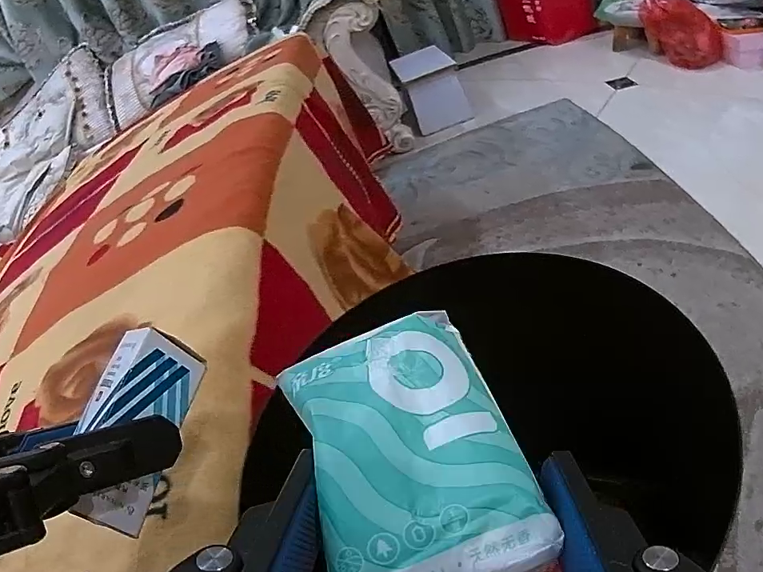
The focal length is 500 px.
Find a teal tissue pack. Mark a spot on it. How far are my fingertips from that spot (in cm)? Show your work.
Where the fingertips would meet: pixel (431, 474), depth ≈ 12.9 cm
Teal tissue pack: pixel (428, 475), depth ≈ 10.1 cm
Ahead = object depth − fingertip depth = 10.1 − 12.9 = -2.8 cm
Right of the fingertips ≈ -0.1 cm
Down from the fingertips ≈ -0.8 cm
Distance = √(ahead² + right² + down²) = √((-2.8)² + (-0.1)² + (-0.8)²) = 2.9 cm
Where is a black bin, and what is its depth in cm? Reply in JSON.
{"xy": [704, 379], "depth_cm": 17.0}
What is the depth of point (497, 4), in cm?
174.3
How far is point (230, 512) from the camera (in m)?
0.20
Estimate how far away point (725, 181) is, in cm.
90.0
